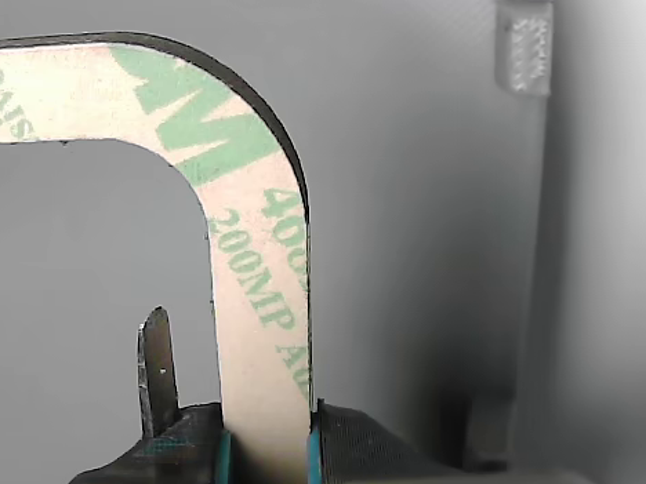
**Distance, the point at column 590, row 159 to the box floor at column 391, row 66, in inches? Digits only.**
2.7

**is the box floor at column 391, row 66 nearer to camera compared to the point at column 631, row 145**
yes

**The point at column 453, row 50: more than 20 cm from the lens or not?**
no

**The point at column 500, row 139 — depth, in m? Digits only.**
0.161

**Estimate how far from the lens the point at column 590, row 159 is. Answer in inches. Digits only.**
8.2

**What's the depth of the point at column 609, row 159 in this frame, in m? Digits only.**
0.207

